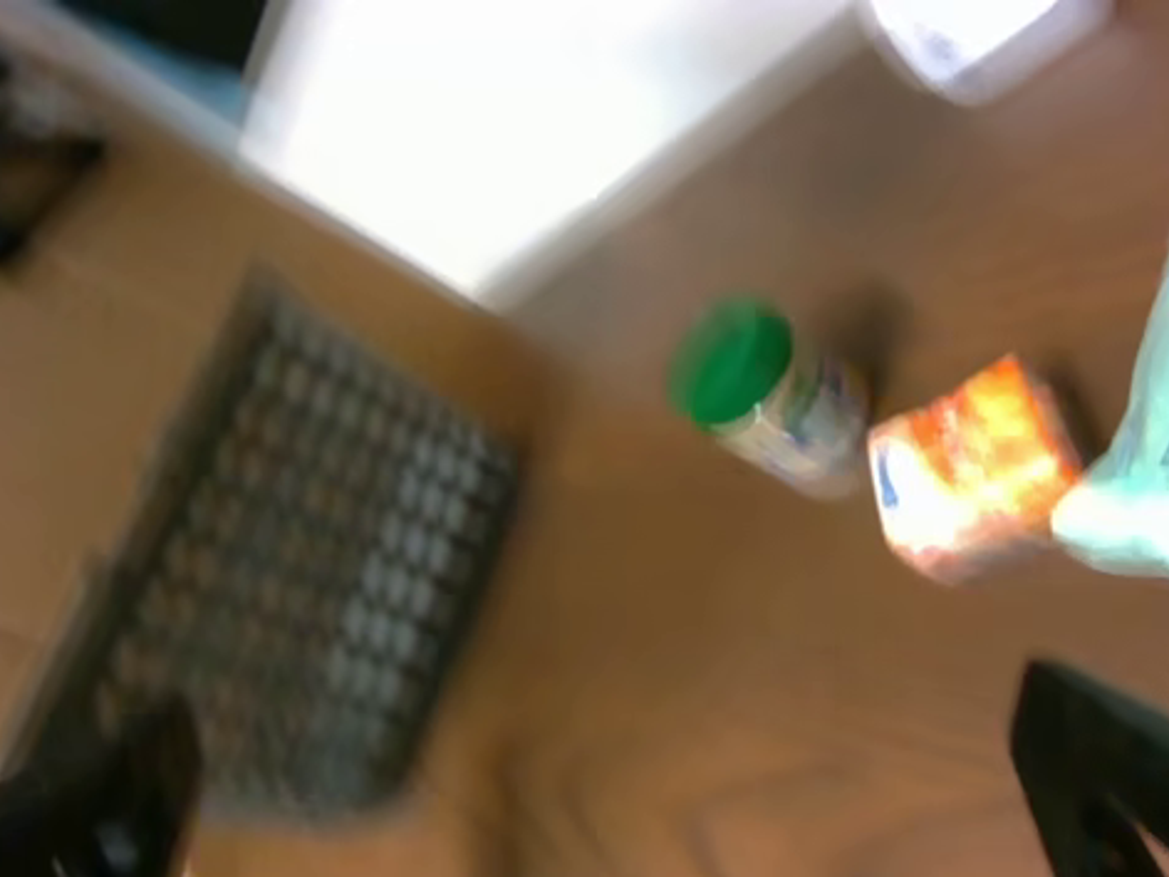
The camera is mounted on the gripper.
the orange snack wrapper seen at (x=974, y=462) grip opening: 72mm
